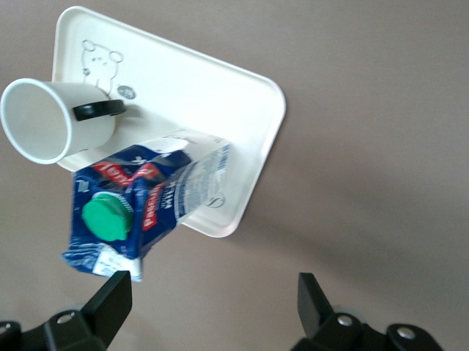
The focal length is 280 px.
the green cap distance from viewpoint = 18 centimetres
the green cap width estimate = 4 centimetres
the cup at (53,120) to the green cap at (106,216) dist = 27 centimetres
